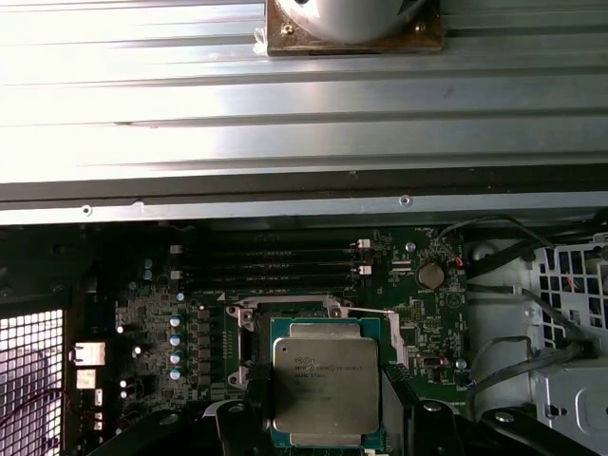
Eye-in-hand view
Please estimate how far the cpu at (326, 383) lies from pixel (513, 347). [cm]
23.2 cm.
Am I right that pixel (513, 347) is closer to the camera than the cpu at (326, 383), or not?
No.
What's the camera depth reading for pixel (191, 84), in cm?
33.7 cm.
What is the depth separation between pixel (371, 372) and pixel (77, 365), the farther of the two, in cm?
12.6 cm.
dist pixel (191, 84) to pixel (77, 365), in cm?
24.9 cm.
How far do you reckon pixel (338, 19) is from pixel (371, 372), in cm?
28.1 cm.
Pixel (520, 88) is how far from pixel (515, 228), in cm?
12.6 cm.
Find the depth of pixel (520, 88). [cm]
33.0 cm.
